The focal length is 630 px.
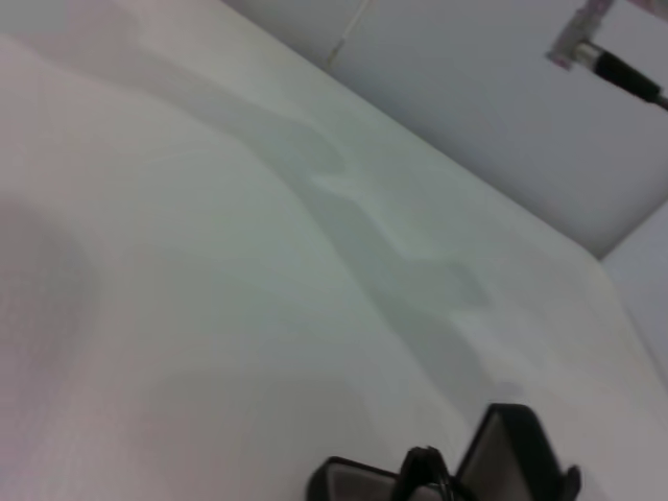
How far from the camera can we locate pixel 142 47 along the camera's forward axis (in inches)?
14.84

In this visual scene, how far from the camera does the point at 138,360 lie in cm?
22.5

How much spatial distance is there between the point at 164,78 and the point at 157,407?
21.9cm

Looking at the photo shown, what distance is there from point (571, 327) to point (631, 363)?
0.241ft

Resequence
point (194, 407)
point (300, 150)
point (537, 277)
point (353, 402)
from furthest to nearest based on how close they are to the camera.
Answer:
1. point (537, 277)
2. point (300, 150)
3. point (353, 402)
4. point (194, 407)

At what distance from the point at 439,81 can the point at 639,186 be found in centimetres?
22.6

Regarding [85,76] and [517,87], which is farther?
[517,87]

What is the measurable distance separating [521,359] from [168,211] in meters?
0.243

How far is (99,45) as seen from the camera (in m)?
0.350

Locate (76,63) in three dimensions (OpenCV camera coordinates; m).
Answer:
(-0.135, -0.096, 0.325)

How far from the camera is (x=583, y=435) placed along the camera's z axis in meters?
0.390

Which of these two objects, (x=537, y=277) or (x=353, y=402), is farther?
(x=537, y=277)

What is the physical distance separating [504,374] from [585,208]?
30.8 cm

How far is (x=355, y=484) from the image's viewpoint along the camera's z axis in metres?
0.227

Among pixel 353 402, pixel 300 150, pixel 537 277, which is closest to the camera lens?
pixel 353 402

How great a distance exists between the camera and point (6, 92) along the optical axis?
0.277 m

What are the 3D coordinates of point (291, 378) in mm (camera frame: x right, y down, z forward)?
(-21, 53, 267)

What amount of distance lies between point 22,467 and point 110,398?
36mm

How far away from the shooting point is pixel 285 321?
0.288 meters

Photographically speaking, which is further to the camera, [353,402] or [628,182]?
[628,182]

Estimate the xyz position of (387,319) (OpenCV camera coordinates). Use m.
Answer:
(0.025, 0.037, 0.342)

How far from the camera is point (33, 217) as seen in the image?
0.240 meters

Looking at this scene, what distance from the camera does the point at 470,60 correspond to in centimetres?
54.3
